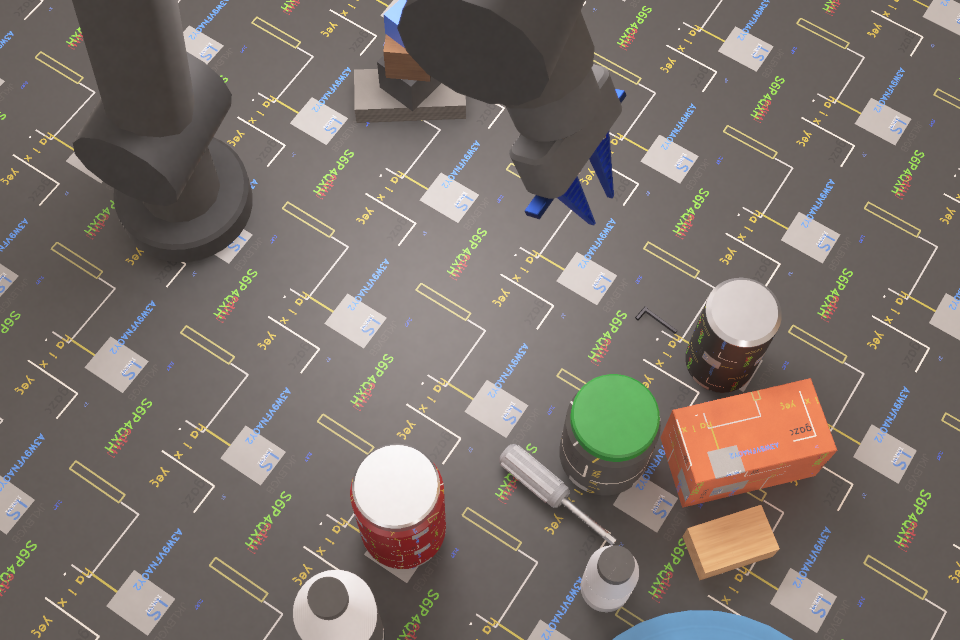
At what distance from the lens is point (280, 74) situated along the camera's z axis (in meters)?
1.36

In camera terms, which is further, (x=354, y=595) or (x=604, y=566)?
(x=604, y=566)

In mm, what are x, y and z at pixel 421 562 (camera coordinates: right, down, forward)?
(-52, 213, 1140)

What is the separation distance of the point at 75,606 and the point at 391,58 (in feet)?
1.90

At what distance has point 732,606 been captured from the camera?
3.747 ft

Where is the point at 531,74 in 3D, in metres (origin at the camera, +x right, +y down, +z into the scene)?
(0.031, -0.149, 0.788)

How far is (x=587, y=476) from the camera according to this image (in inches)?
44.77

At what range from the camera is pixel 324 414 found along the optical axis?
120.9cm

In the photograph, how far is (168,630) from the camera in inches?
44.43

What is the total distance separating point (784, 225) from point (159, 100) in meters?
0.62

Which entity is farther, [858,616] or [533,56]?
[858,616]

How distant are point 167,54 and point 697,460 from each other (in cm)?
55.1

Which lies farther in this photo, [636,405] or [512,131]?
[512,131]

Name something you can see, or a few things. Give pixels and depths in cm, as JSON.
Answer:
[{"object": "bottle", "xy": [337, 609], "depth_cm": 95.6}, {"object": "jar", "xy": [399, 505], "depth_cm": 103.1}]

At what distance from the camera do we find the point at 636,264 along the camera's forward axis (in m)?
1.27

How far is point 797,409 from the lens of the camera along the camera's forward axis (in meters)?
1.13

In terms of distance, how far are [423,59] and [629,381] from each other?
15.54 inches

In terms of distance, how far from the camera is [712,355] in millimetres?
1153
